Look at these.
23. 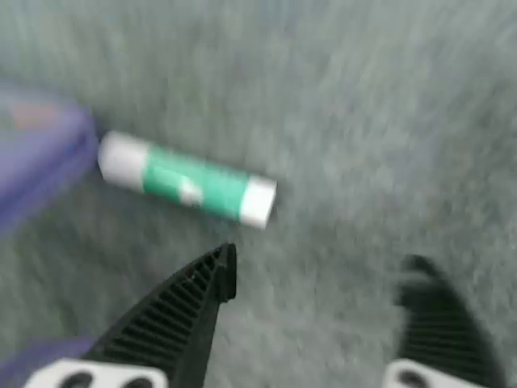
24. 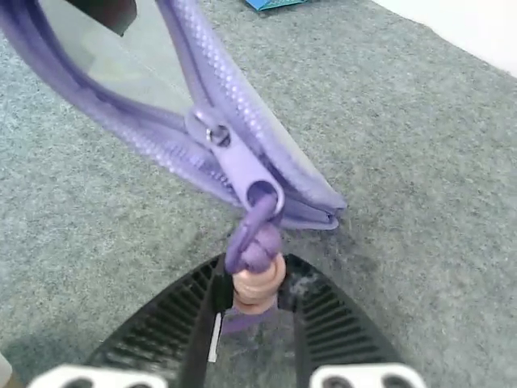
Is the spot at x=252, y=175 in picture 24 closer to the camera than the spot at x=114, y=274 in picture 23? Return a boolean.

True

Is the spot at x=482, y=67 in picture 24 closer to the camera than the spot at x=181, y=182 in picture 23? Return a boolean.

False

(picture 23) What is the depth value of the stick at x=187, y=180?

0.165 m

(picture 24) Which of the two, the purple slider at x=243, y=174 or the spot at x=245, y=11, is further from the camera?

The spot at x=245, y=11

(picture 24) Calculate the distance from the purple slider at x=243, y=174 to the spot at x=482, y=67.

0.411 m

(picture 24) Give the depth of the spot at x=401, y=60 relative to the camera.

0.400 m

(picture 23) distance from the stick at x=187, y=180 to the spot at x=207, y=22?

0.093 m

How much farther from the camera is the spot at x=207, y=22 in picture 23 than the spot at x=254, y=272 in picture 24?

0.092 m

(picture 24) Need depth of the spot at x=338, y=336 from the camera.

0.089 m

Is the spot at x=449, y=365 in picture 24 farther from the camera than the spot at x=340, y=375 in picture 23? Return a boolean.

True

